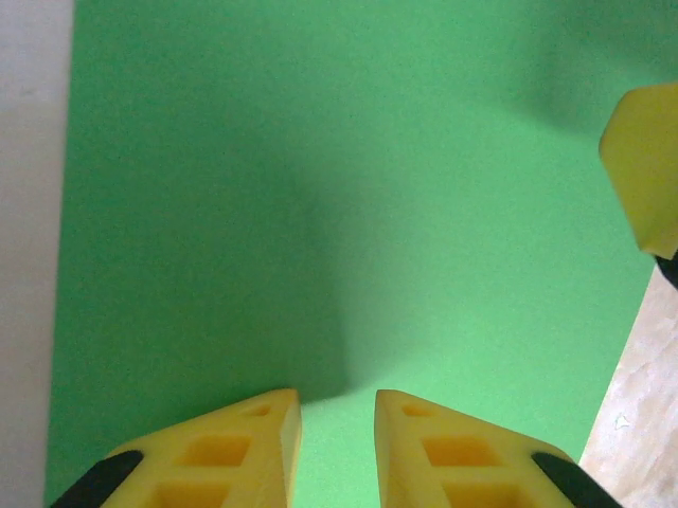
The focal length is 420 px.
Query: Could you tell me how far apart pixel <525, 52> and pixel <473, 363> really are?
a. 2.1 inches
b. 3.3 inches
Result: b. 3.3 inches
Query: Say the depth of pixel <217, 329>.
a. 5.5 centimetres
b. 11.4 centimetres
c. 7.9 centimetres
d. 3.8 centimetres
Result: c. 7.9 centimetres
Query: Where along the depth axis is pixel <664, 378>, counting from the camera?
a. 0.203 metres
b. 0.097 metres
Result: a. 0.203 metres
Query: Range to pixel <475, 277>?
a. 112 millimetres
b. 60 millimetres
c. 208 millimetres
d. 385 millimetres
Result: a. 112 millimetres
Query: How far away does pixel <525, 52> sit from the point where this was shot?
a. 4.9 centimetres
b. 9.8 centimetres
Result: b. 9.8 centimetres
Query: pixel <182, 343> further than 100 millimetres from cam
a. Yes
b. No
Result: b. No
